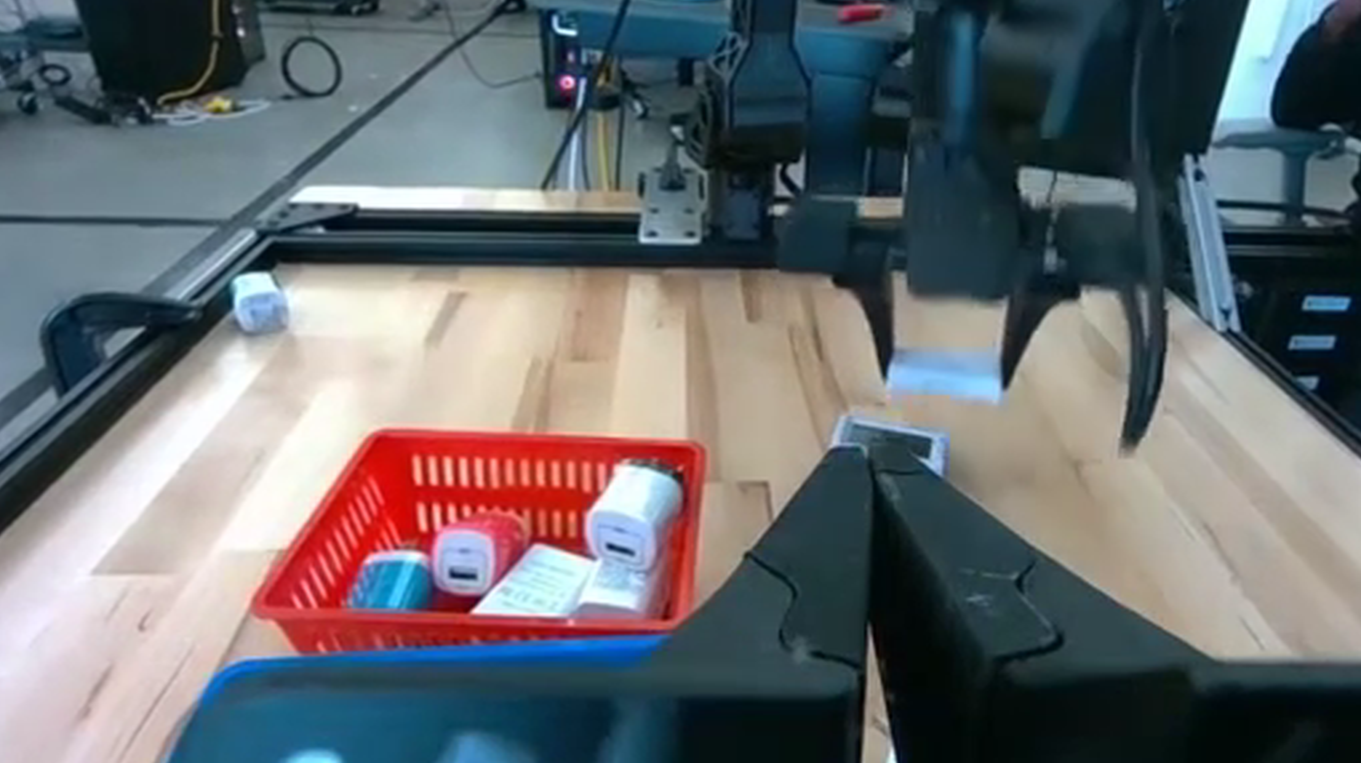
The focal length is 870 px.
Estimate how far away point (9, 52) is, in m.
3.462
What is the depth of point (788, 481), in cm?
46.7
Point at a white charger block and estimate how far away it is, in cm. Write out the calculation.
Location: (639, 505)
Edge pixels: (614, 562), (652, 468)
Size in pixels = sqrt((652 - 614)**2 + (562 - 468)**2) = 101 px
Actual size ~ 3.9 cm
Depth = focal length * actual size / size in pixels = 870 * 3.9 / 101 = 33.6 cm
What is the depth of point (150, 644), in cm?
34.5
